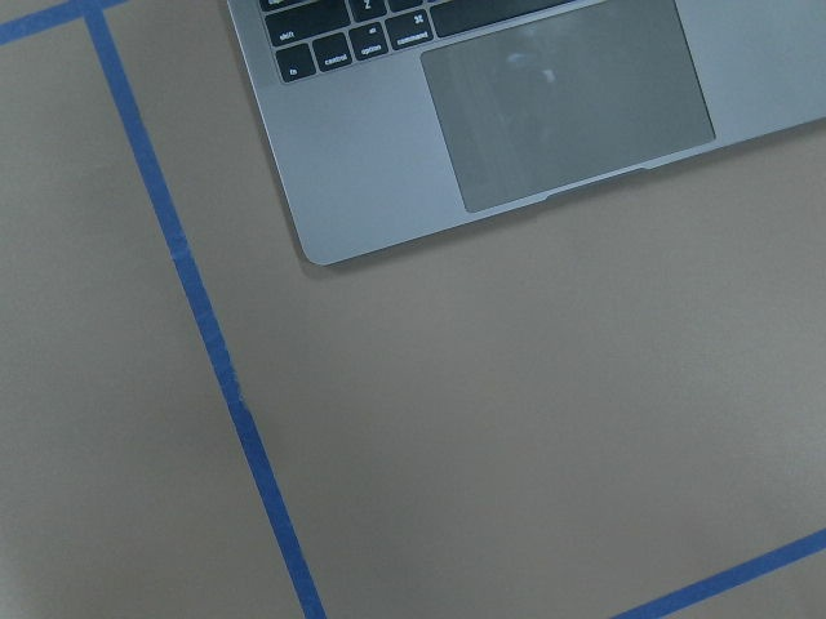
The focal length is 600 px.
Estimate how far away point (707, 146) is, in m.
0.317
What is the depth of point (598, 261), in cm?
31.6
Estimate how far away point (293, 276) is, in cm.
30.8
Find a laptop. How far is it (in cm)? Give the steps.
Location: (420, 116)
Edge pixels: (266, 132), (771, 132)
Apparent size = 771 - 266 = 505 px
Actual size: about 26.6 cm
Depth = focal length * actual size / apparent size = 600 * 26.6 / 505 = 31.6 cm
